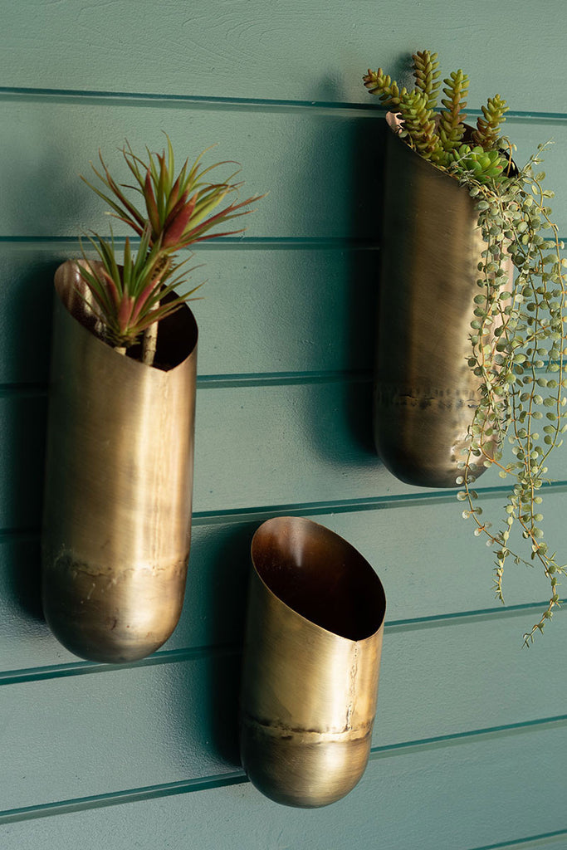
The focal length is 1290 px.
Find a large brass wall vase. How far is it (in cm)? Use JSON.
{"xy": [117, 484], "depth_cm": 97.2}
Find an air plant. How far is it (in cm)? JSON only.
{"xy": [158, 240], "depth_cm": 96.0}
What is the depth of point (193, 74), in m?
1.055
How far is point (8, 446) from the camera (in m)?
1.046
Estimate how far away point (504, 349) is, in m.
1.051
